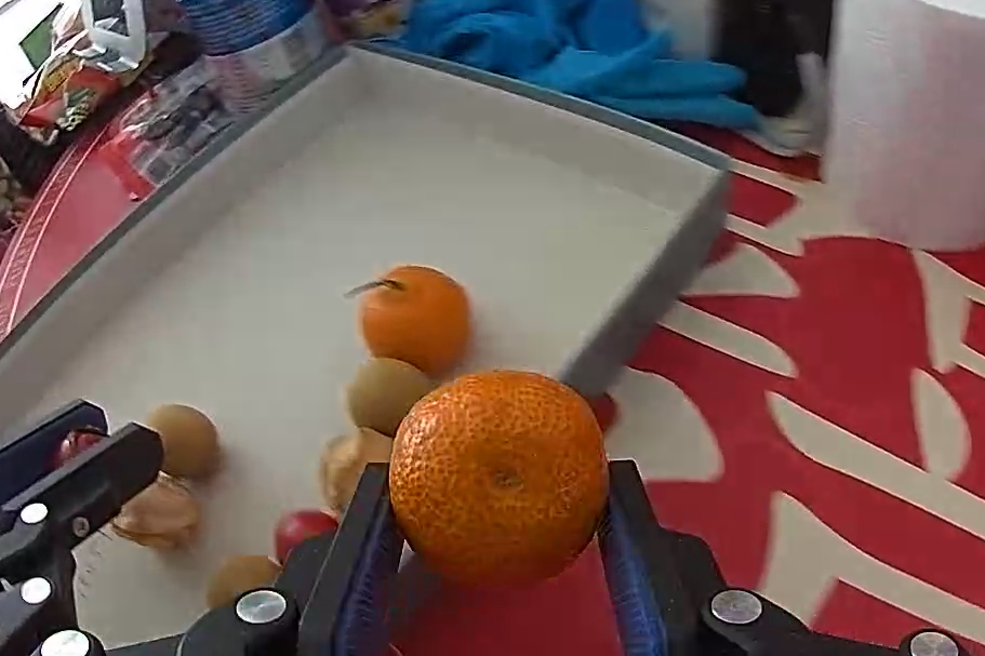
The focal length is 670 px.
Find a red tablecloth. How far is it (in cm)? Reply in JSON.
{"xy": [927, 544], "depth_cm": 15.2}
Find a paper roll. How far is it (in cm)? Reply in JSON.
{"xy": [932, 90], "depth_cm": 16.9}
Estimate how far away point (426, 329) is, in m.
0.202
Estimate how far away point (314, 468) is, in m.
0.206
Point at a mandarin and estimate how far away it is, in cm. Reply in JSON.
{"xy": [500, 476], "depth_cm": 10.1}
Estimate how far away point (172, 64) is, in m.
0.425
